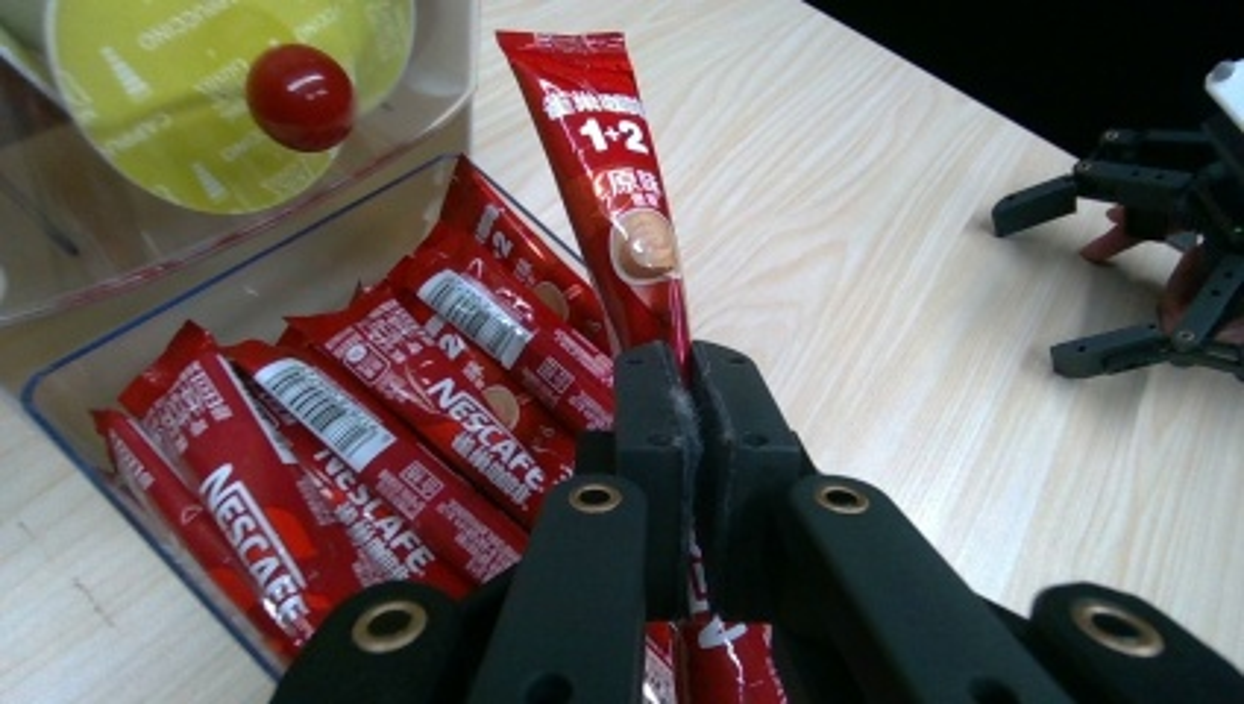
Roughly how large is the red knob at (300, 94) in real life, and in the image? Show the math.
True size ≈ 1.7 cm
Opposite edges: (300, 45), (300, 151)
Size in pixels = 151 − 45 = 106 px
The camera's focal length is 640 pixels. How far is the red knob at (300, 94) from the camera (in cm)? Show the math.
Distance from the camera = focal length × true size / size in pixels = 640 × 1.7 / 106 = 10.3 cm
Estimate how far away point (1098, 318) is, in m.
0.340
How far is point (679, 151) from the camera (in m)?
0.347
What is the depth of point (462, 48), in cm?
15.8
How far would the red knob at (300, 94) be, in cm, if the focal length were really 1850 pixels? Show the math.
Distance from the camera = focal length × true size / size in pixels = 1850 × 1.7 / 106 = 29.7 cm
